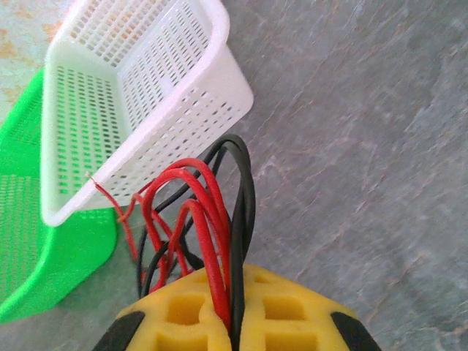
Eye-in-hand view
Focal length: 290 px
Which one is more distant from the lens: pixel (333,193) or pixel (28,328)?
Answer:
pixel (28,328)
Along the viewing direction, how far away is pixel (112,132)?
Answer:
16.1 inches
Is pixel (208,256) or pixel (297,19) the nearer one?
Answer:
pixel (208,256)
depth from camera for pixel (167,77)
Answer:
15.9 inches
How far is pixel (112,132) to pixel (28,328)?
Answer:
13.9 inches
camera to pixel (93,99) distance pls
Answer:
16.9 inches
